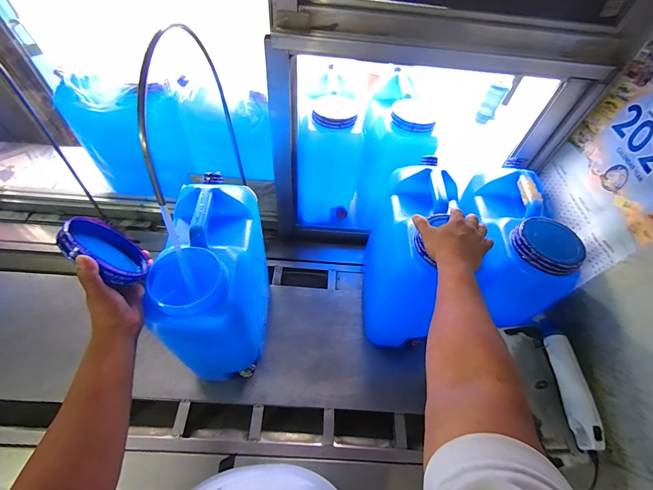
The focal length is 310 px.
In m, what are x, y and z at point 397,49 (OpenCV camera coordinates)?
(0.145, -0.400, 0.638)

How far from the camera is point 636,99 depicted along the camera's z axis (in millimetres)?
562

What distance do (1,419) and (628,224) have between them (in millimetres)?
1395

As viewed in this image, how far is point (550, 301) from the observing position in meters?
0.657

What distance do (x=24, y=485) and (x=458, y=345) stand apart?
1.596ft

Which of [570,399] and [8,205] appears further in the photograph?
[8,205]

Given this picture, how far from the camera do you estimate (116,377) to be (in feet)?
1.312

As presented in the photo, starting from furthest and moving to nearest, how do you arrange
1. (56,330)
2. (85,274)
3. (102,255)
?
(56,330) > (102,255) > (85,274)

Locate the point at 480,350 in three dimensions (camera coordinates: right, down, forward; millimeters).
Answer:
(163, 111, 328)

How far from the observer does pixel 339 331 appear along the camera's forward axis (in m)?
0.867

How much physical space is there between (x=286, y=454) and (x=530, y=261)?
25.66 inches

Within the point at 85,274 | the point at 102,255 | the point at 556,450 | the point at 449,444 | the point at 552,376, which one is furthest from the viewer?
the point at 552,376

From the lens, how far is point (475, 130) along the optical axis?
3.008 feet

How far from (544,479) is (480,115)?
2.905ft

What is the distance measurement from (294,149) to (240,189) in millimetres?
222

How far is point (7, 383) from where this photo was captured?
728 mm

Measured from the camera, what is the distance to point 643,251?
1.615 feet

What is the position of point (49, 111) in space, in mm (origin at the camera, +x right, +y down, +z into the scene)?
(-1025, -492, 1150)

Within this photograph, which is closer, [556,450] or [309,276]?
[556,450]

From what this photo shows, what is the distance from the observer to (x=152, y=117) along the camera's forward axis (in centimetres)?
84.0

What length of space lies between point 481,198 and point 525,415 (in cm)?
56.4

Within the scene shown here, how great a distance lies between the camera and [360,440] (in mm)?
741

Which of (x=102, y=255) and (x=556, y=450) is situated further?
(x=556, y=450)
